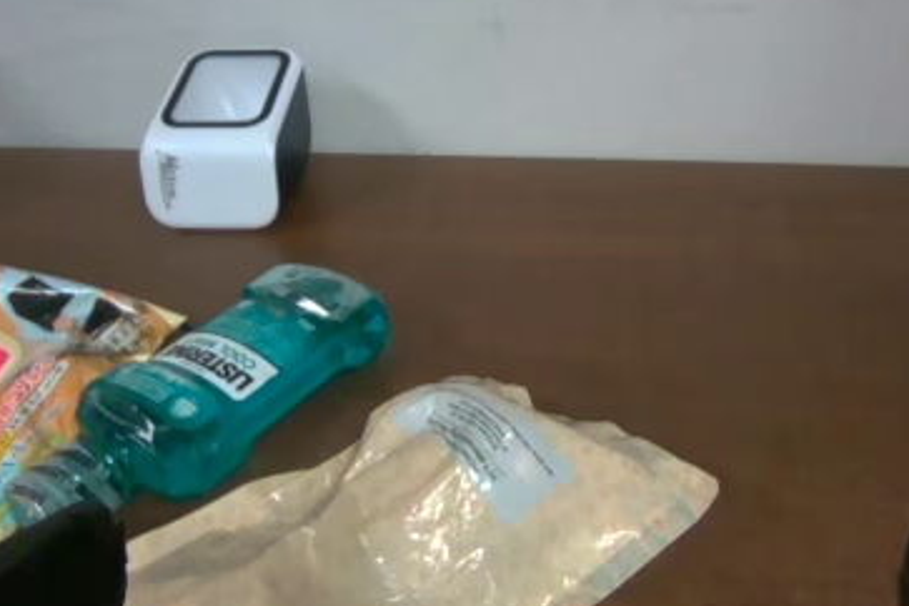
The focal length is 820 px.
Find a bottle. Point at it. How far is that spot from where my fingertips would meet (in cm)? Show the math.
Where the fingertips would meet: at (506, 548), depth ≈ 9.5 cm
Bottle: at (174, 414), depth ≈ 32.2 cm
Ahead = object depth - fingertip depth = 32.2 - 9.5 = 22.7 cm
Right of the fingertips ≈ -13.3 cm
Down from the fingertips ≈ 3.0 cm
Straight-line distance = √(ahead² + right² + down²) = √(22.7² + (-13.3)² + 3.0²) = 26.5 cm
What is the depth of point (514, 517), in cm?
27.3
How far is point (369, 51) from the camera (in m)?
0.60
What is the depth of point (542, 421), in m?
0.31
